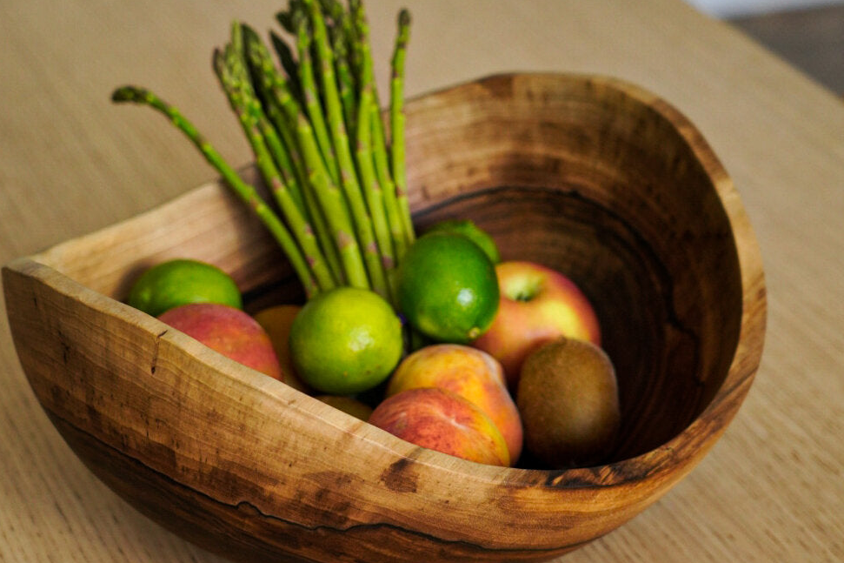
The red apple seen at 535,314: how wide? Tell me briefly. Answer: Edge to edge, the red apple seen at 535,314 spans 2.4 inches.
Am I right that the kiwi fruit seen at 568,403 is wider than 4.3 inches? Answer yes or no. Answer: no
At what distance from the camera does the kiwi fruit seen at 568,403 appear? Tell me briefly. Answer: The distance between the lens and the kiwi fruit seen at 568,403 is 29.1 inches.
